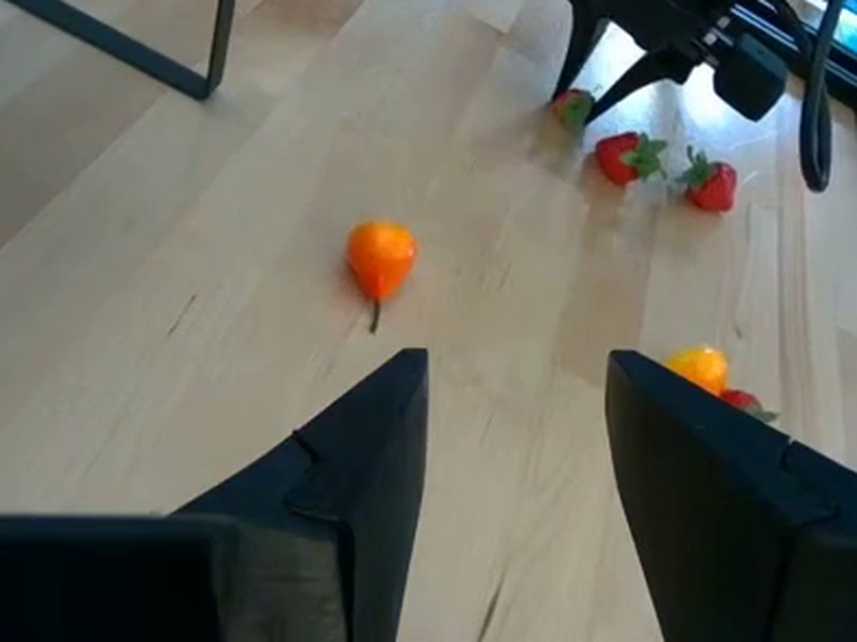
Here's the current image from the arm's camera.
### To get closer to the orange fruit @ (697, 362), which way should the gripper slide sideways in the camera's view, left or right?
Right

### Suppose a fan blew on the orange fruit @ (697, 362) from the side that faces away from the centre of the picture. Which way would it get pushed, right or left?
Left

